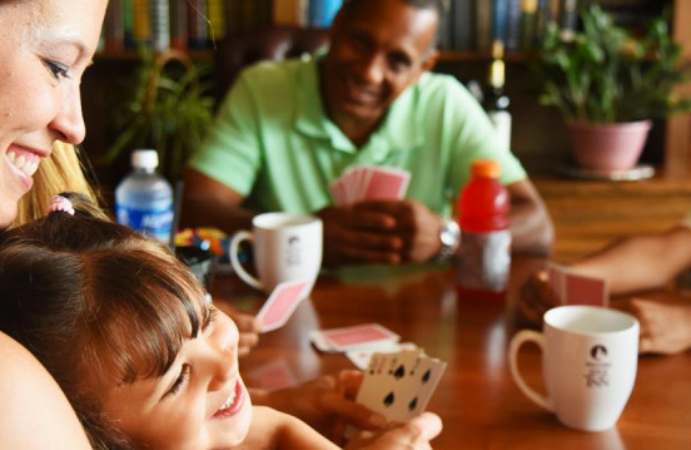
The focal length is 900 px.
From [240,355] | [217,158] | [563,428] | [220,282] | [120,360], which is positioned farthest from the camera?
[217,158]

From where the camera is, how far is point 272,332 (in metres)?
1.28

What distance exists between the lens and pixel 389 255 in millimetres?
1610

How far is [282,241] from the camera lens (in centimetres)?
138

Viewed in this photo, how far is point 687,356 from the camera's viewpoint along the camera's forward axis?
1.19 meters

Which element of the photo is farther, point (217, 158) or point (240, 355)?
point (217, 158)

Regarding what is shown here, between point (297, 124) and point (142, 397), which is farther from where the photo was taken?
point (297, 124)

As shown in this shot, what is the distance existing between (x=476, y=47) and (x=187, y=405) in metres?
2.73

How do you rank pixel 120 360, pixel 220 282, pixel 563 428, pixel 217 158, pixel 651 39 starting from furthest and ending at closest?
pixel 651 39 > pixel 217 158 > pixel 220 282 > pixel 563 428 > pixel 120 360

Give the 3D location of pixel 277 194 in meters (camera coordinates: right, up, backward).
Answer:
(-0.16, 0.07, -2.13)

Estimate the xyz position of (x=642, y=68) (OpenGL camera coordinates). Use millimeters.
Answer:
(1104, 581, -3282)

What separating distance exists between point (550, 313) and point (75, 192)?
1.84ft

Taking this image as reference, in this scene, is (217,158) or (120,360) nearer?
(120,360)

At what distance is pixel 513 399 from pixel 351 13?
1.24 meters

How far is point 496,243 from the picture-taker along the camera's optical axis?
1410 mm

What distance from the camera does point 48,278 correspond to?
0.70m

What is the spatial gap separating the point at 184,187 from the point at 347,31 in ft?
1.68

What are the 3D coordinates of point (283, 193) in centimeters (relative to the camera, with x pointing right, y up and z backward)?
(-15, 7, -213)

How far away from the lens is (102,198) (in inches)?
46.4

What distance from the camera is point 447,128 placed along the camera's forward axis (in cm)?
213

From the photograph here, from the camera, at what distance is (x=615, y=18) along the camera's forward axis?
3.29 meters

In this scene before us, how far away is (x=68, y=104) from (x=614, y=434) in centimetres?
65

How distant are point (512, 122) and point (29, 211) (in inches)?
108
